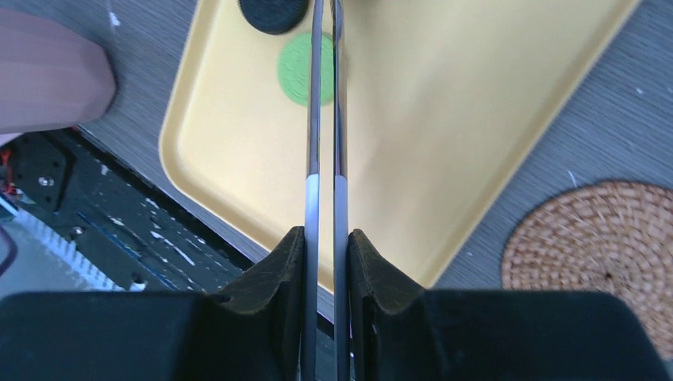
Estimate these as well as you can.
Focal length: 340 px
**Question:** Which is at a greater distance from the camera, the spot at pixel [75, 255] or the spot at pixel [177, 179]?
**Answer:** the spot at pixel [75, 255]

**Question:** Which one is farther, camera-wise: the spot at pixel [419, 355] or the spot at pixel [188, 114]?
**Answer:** the spot at pixel [188, 114]

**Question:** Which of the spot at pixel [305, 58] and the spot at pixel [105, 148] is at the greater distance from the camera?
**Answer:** the spot at pixel [105, 148]

